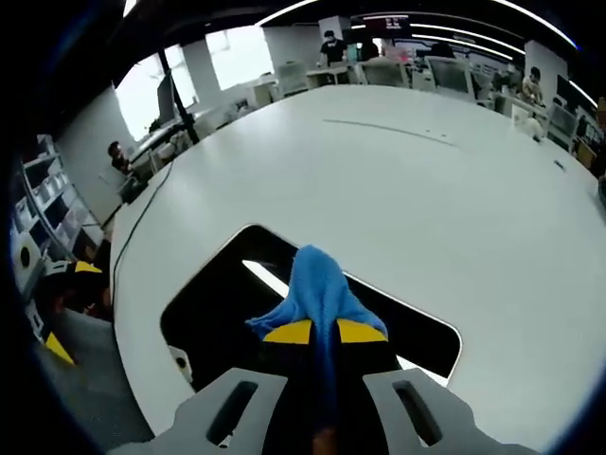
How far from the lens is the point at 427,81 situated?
1496mm

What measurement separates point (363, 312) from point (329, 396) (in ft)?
0.181

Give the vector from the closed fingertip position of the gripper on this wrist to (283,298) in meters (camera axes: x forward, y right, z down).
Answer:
(0.018, -0.035, -0.006)

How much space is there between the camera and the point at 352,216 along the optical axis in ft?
0.642

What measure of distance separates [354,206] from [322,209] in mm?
34

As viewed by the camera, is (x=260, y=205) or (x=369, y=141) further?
(x=369, y=141)

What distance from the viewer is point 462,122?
1.142 feet

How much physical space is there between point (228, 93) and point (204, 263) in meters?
5.151

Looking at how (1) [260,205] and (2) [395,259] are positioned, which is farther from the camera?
(1) [260,205]

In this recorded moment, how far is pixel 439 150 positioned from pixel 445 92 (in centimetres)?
160.1

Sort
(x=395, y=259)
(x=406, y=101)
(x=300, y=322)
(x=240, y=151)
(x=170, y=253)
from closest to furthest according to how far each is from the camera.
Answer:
(x=300, y=322) → (x=395, y=259) → (x=170, y=253) → (x=240, y=151) → (x=406, y=101)

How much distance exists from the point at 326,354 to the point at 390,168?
0.230 meters

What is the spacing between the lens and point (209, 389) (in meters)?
0.047

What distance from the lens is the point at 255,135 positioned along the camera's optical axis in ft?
1.461

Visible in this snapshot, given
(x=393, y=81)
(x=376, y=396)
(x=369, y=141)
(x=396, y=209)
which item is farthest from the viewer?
(x=393, y=81)

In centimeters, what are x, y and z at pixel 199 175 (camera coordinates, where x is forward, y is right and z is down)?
(35.6, -23.9, -11.8)

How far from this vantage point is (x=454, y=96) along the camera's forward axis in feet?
3.419

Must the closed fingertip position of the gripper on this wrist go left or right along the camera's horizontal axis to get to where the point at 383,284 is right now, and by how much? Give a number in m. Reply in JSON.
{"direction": "right", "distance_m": 0.041}

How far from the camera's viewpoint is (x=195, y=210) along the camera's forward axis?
0.869ft

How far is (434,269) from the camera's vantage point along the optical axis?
0.461 feet

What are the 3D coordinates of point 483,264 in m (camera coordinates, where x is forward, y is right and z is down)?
(0.129, 0.148, 0.028)

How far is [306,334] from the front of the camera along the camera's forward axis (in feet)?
0.293

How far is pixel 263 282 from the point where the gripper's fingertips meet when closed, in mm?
63

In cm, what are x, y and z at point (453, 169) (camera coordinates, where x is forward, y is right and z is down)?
(22.3, 19.3, -8.9)

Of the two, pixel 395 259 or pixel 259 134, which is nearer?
pixel 395 259

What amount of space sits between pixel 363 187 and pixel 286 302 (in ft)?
0.521

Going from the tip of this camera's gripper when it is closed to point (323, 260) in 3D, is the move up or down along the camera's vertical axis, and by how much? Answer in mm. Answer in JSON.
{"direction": "up", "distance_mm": 38}
